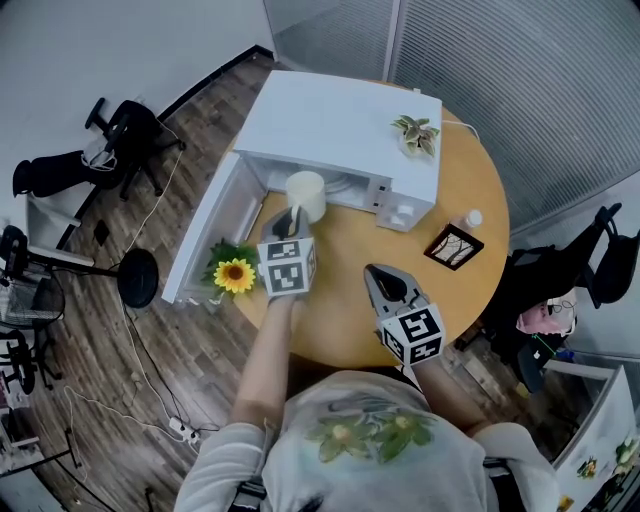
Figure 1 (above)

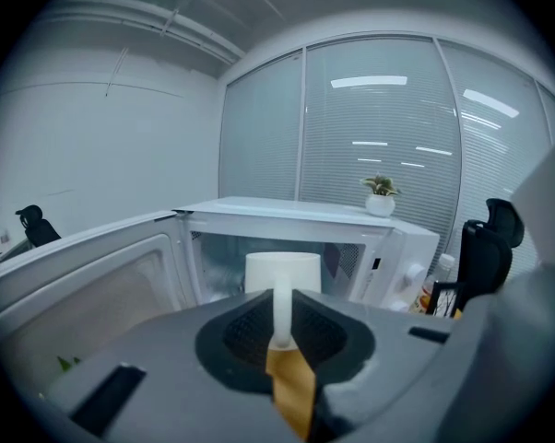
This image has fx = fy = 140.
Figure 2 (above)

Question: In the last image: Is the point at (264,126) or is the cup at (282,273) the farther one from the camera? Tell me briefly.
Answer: the point at (264,126)

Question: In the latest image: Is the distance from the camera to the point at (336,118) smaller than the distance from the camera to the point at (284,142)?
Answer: yep

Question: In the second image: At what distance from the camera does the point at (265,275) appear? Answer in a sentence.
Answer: It's about 5.0 inches away.

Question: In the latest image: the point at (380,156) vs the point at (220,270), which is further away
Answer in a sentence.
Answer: The point at (380,156) is the farther one.

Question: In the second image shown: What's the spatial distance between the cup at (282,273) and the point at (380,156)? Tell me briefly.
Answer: approx 37.8 inches

